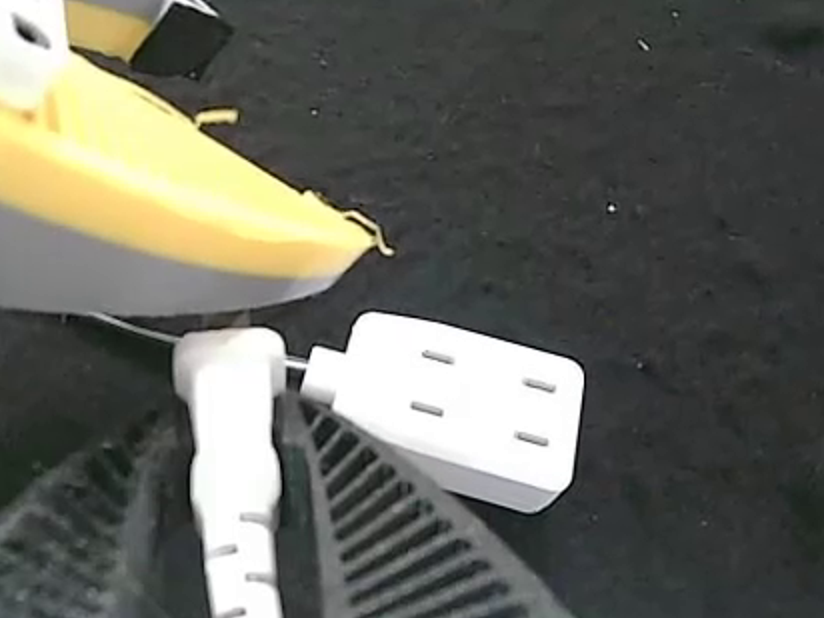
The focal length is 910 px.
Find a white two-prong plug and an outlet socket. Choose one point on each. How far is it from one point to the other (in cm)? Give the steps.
White two-prong plug: at (229, 389), depth ≈ 11.6 cm
Outlet socket: at (457, 405), depth ≈ 18.1 cm
Offset across the image ≈ 4.2 cm
Depth offset = 18.1 - 11.6 = 6.5 cm
Straight-line distance = √(offset across the image² + depth offset²) = √(4.2² + 6.5²) = 7.7 cm
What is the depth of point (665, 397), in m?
0.21
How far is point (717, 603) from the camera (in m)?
0.19
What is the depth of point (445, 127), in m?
0.24
